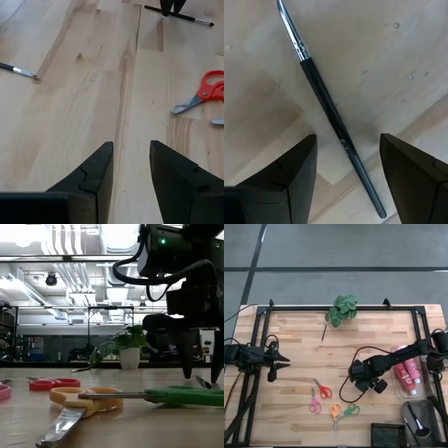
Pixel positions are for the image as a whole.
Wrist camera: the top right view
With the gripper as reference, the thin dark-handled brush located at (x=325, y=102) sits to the left.
